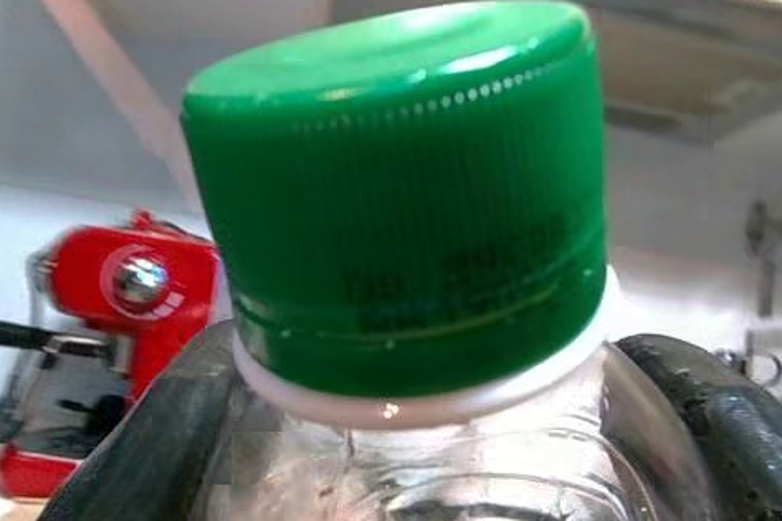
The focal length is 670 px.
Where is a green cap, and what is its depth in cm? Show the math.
Pixel: (399, 167)
Edges: (218, 245), (603, 163)
Span in the image = √((603 − 218)² + (245 − 163)²) = 394 px
True span ≈ 3.9 cm
Distance = focal length × true span / span in the image = 670 × 3.9 / 394 = 6.6 cm
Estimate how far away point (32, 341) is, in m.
0.709
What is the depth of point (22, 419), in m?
0.686
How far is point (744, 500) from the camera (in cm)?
6.2
